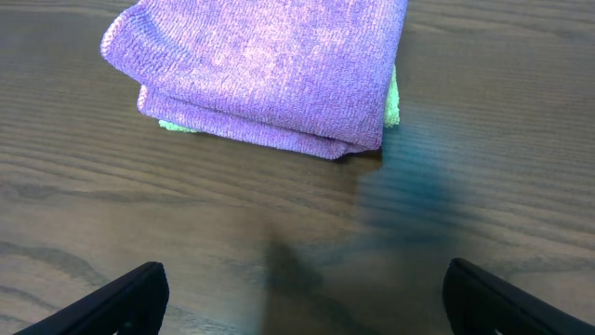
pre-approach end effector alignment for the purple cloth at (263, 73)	18 millimeters to the left, 48 millimeters up
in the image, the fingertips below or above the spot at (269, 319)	above
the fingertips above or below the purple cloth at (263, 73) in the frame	below
